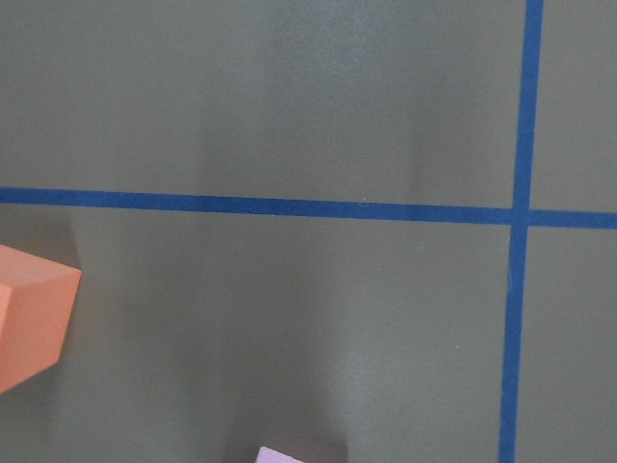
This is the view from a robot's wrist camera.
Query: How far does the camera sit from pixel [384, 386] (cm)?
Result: approx. 27.9 centimetres
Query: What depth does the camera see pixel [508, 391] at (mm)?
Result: approx. 275 millimetres
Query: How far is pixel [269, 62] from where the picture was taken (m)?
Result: approx. 0.272 metres
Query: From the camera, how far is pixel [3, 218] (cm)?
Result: approx. 28.4 centimetres
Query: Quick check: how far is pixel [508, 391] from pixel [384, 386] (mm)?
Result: approx. 77 millimetres
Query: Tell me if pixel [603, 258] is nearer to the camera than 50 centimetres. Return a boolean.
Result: true
